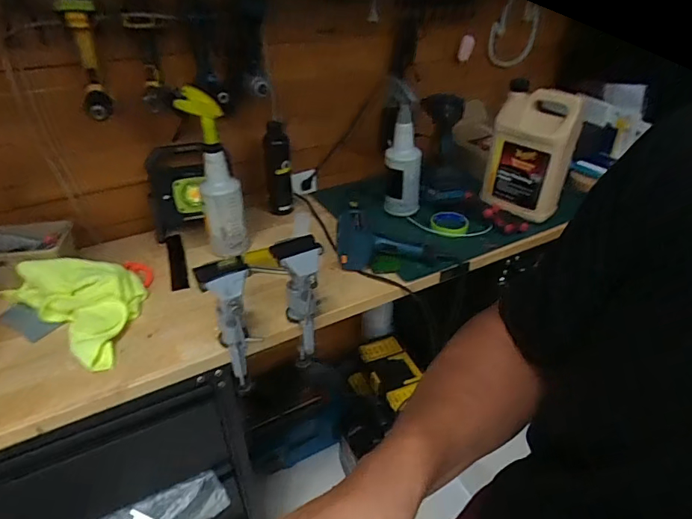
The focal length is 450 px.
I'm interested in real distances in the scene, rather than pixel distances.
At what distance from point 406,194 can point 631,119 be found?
742 mm

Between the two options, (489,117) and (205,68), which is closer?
(205,68)

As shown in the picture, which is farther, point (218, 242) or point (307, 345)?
point (218, 242)

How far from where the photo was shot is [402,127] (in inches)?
37.36

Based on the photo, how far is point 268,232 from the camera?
104.5 centimetres

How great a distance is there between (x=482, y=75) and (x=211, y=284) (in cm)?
102.8

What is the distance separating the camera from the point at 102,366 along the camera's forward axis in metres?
0.710

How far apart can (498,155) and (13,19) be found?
972mm

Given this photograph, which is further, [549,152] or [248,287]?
[549,152]

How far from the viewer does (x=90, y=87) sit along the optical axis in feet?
2.693

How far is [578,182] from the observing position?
3.790 ft

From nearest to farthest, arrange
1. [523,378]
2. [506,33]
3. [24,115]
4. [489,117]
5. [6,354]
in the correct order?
[523,378]
[6,354]
[24,115]
[506,33]
[489,117]

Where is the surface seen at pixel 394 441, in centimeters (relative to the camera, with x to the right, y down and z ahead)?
(3.3, 12.1, 30.0)

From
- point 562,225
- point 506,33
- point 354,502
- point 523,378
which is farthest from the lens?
point 506,33

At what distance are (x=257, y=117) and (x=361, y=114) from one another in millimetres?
260

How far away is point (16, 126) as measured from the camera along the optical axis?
0.873 meters

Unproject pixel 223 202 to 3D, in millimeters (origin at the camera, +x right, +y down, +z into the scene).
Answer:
(-244, -114, 900)

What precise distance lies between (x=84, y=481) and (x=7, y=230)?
0.491 metres

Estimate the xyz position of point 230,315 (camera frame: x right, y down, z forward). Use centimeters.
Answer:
(-18.1, 8.7, 70.5)

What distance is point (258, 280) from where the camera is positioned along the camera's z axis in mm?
886

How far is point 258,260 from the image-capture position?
0.945 meters

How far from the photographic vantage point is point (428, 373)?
0.385m

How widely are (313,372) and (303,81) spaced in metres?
0.838
